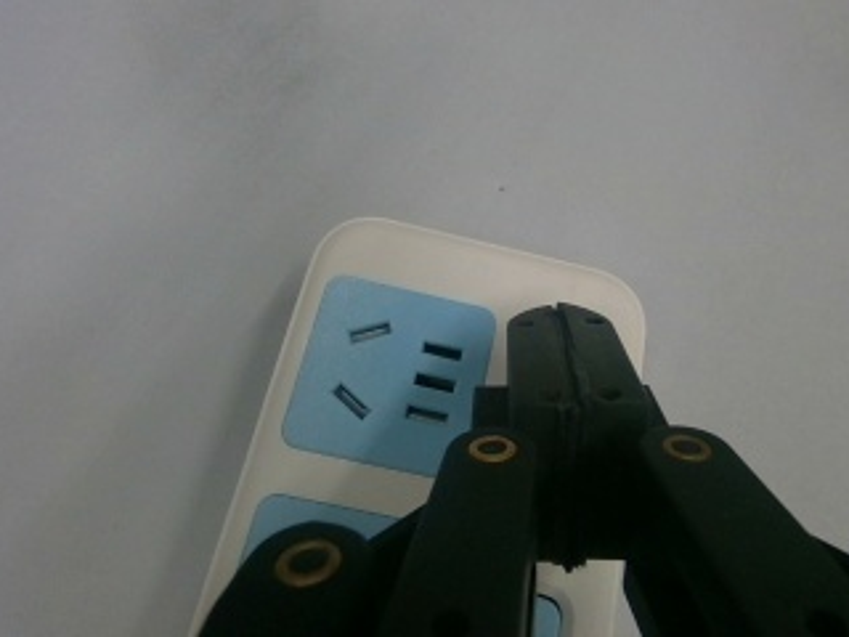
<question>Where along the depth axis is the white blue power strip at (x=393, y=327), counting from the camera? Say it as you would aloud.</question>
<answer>eleven centimetres</answer>
